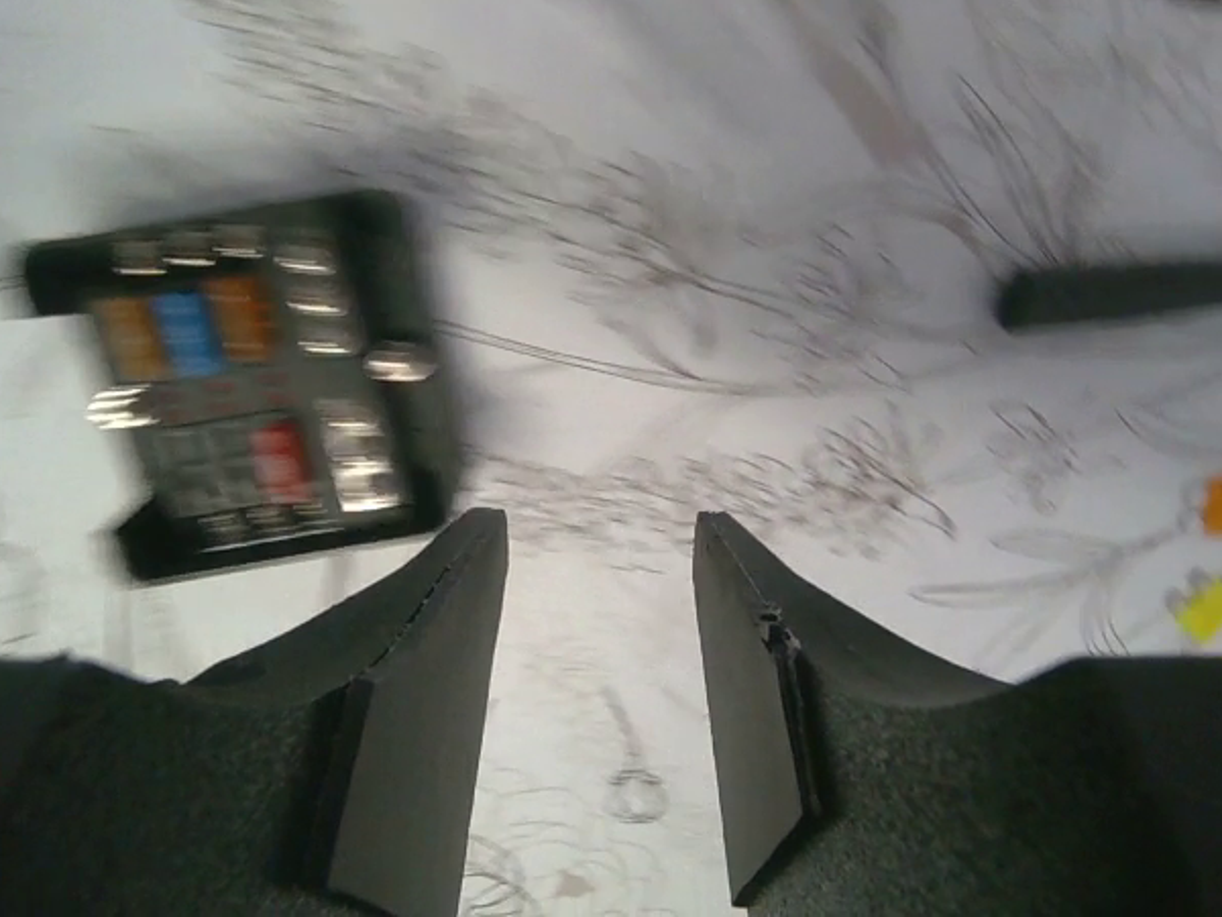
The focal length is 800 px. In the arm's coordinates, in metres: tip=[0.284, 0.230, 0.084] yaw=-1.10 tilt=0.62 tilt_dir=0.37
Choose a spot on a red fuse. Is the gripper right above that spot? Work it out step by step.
Red fuse: pixel (282, 467)
Where the gripper would land: (572, 422)
Gap right in the picture ≈ -0.072 m
Gap up in the picture ≈ -0.003 m
Picture right, in the arm's axes = (cos(yaw), sin(yaw)) = (cos(-1.10), sin(-1.10)) = (0.454, -0.891)
Picture up, in the arm's axes = (-sin(yaw), cos(yaw)) = (0.891, 0.454)
Move = gap right × picture right + gap up × picture up = -0.072 × (0.454, -0.891) + (-0.003) × (0.891, 0.454) = (-0.035, 0.063) m
Target = tip + move = (0.284, 0.230) + (-0.035, 0.063) = (0.249, 0.293) m
Length of the move = √((-0.035)² + 0.063²) = 0.072 m
Lined up (within 0.02 m)? 0.072 ≥ 0.02, so no
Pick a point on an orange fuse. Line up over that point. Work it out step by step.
Orange fuse: pixel (241, 304)
Where the gripper would land: (572, 422)
Gap right in the picture ≈ -0.076 m
Gap up in the picture ≈ 0.038 m
Picture right, in the arm's axes = (cos(yaw), sin(yaw)) = (cos(-1.10), sin(-1.10)) = (0.454, -0.891)
Picture up, in the arm's axes = (-sin(yaw), cos(yaw)) = (0.891, 0.454)
Move = gap right × picture right + gap up × picture up = -0.076 × (0.454, -0.891) + 0.038 × (0.891, 0.454) = (-0.001, 0.085) m
Target = tip + move = (0.284, 0.230) + (-0.001, 0.085) = (0.283, 0.315) m
Length of the move = √((-0.001)² + 0.085²) = 0.085 m
Lined up to begin with (within 0.02 m)? 0.085 ≥ 0.02, so no
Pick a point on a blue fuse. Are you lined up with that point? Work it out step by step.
Blue fuse: pixel (182, 310)
Where the gripper would land: (572, 422)
Gap right in the picture ≈ -0.089 m
Gap up in the picture ≈ 0.036 m
Picture right, in the arm's axes = (cos(yaw), sin(yaw)) = (cos(-1.10), sin(-1.10)) = (0.454, -0.891)
Picture up, in the arm's axes = (-sin(yaw), cos(yaw)) = (0.891, 0.454)
Move = gap right × picture right + gap up × picture up = -0.089 × (0.454, -0.891) + 0.036 × (0.891, 0.454) = (-0.008, 0.096) m
Target = tip + move = (0.284, 0.230) + (-0.008, 0.096) = (0.276, 0.326) m
Length of the move = √((-0.008)² + 0.096²) = 0.096 m
Lined up (within 0.02 m)? 0.096 ≥ 0.02, so no
